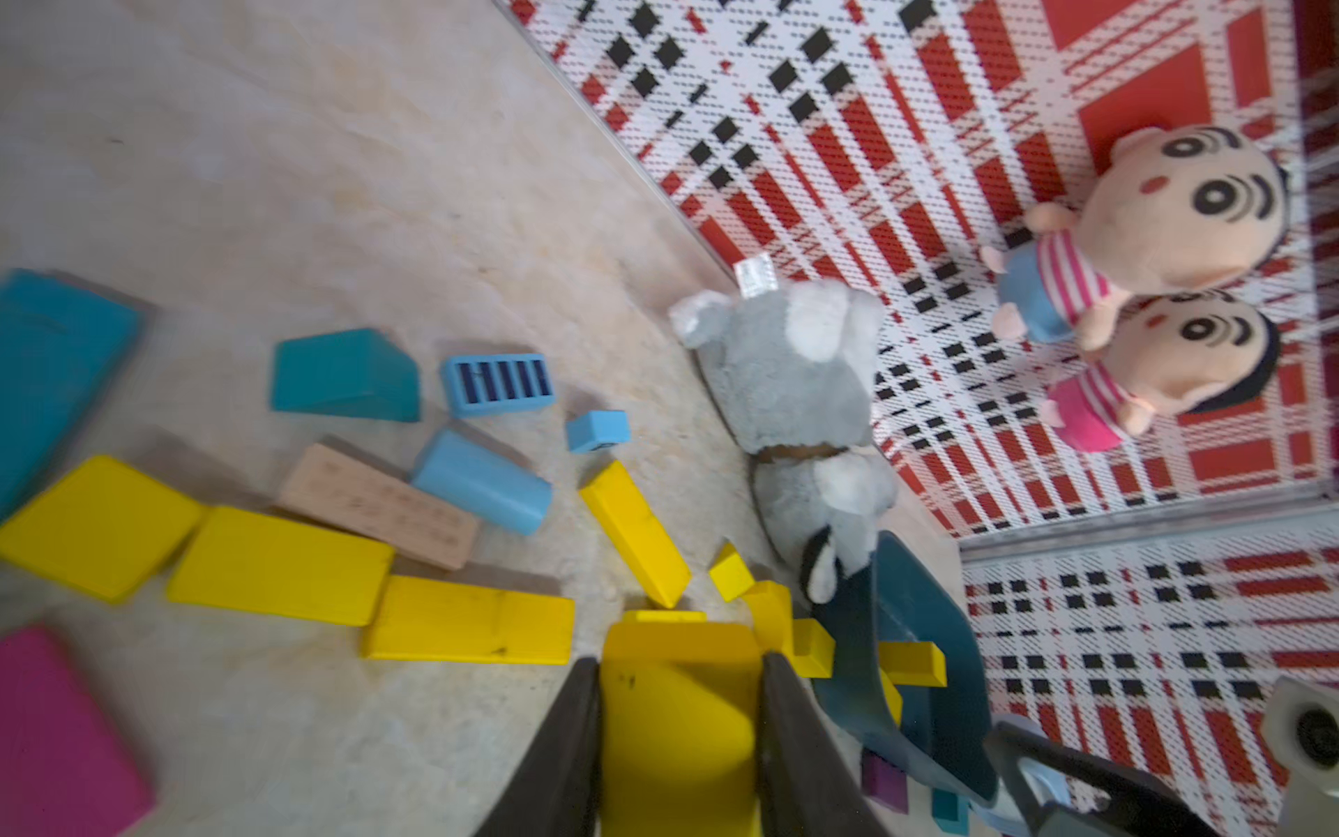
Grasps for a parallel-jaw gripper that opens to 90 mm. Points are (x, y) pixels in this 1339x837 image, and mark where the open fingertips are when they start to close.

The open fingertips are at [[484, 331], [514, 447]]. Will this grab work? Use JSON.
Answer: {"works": true}

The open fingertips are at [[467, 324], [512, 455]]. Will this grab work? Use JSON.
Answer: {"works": true}

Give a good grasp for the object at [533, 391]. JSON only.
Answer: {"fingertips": [[484, 344], [508, 433]]}

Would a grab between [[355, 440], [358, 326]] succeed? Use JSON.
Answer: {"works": true}

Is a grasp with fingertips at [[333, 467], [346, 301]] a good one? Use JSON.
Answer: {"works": true}

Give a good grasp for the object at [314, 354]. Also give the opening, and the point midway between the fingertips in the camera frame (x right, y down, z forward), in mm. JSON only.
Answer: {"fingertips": [[341, 453], [369, 319]], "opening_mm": 63, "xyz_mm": [-146, -13, 213]}

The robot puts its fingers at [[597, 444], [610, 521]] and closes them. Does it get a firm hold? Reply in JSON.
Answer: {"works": false, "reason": "finger_hits_object"}

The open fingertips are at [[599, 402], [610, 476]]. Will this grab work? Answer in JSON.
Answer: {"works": true}

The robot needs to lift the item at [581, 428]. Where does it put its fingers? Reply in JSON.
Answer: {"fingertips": [[585, 406], [593, 471]]}

